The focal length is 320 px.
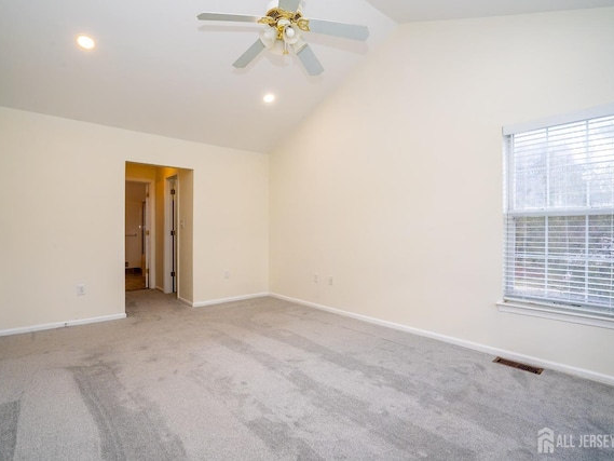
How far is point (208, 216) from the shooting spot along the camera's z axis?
16.5 ft

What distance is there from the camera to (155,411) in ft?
6.77

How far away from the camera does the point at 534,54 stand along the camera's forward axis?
2.75 m

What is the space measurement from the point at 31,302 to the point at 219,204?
2.59 m

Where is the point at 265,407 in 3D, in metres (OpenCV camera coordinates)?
(-0.27, 1.16, 2.12)

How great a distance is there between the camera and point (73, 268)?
12.9 feet

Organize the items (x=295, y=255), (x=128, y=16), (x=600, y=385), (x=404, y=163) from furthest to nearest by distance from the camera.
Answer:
1. (x=295, y=255)
2. (x=404, y=163)
3. (x=128, y=16)
4. (x=600, y=385)

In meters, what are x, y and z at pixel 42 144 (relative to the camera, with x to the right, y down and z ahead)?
(-3.07, -1.00, 3.76)

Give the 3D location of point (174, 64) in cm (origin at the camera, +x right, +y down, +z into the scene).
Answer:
(-140, -175, 342)

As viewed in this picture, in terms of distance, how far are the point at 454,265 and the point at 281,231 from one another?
294cm

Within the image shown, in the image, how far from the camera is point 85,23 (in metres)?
2.83

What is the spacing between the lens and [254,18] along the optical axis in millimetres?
2141

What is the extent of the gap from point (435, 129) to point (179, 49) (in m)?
2.75

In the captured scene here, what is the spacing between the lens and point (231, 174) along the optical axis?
5287 mm

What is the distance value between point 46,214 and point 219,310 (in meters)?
2.39

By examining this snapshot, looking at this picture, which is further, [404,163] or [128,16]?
[404,163]

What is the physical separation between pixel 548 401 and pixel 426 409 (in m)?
0.88

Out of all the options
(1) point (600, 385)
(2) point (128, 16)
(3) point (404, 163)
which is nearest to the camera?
(1) point (600, 385)

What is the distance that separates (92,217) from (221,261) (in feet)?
6.12

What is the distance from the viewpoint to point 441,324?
133 inches

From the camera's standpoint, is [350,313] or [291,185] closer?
[350,313]

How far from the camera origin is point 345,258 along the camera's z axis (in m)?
4.38

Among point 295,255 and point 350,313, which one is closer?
point 350,313
